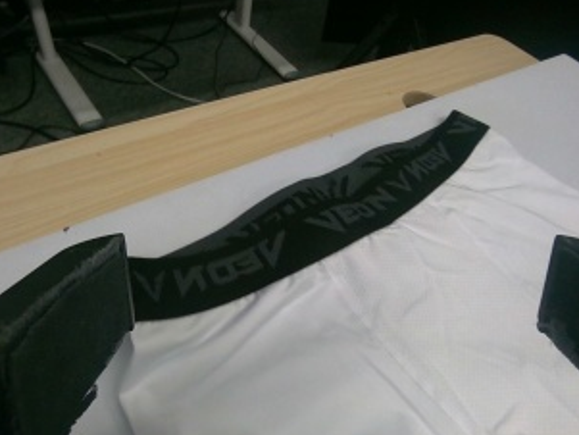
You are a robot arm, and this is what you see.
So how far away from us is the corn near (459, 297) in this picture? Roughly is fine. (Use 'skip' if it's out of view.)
skip
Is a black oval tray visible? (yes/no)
No.
